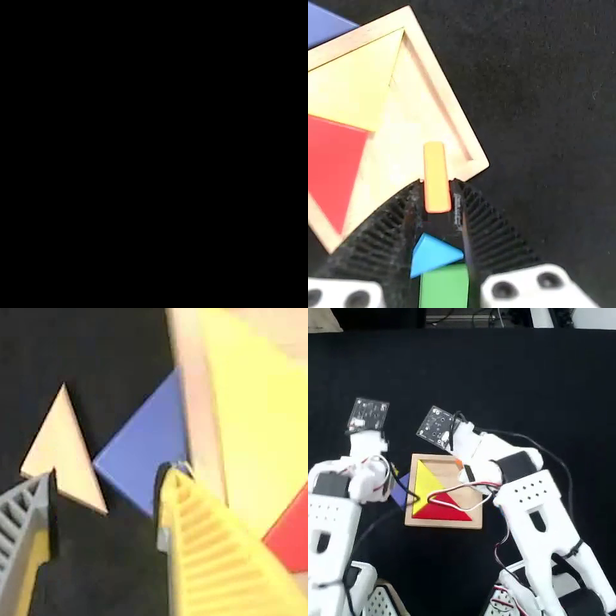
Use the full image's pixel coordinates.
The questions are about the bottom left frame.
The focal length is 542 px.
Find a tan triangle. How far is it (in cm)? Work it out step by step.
Pixel: (64, 453)
Endpoints: (20, 470), (86, 448)
Apparent span = sqrt((86 - 20)^2 + (470 - 448)^2) = 70 px
Actual span ≈ 2.6 cm
Distance = focal length * actual span / apparent span = 542 * 2.6 / 70 = 20.1 cm
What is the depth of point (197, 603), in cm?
8.9
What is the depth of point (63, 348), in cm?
20.3
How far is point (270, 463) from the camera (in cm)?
19.0
